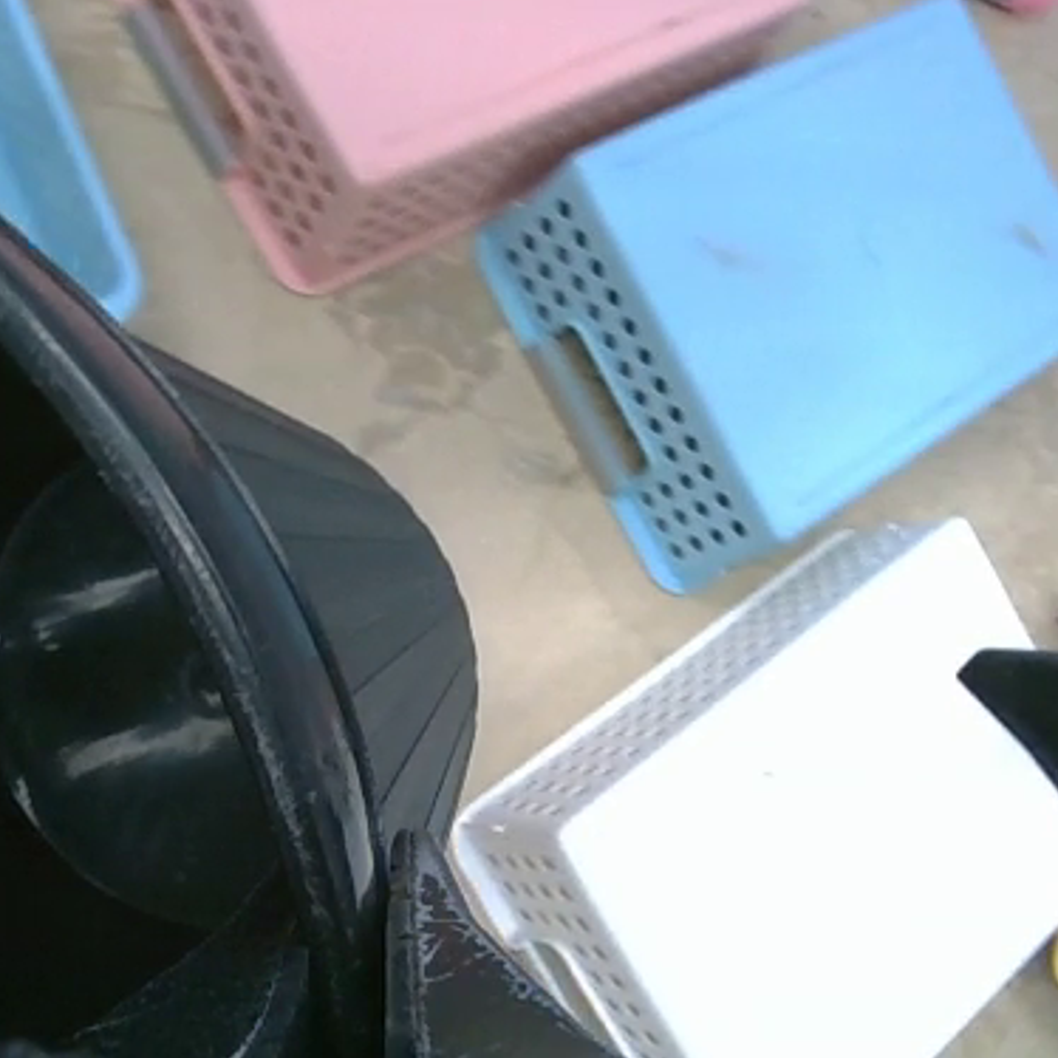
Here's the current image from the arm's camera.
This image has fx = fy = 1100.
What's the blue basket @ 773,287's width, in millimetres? Around 190 millimetres.
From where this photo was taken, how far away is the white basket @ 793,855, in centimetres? Around 46.7 centimetres.
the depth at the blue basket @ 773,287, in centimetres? Around 49.3 centimetres.
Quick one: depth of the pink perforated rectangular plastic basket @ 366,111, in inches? Around 16.9 inches.
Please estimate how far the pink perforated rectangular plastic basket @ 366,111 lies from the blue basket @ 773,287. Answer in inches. Around 7.7 inches.
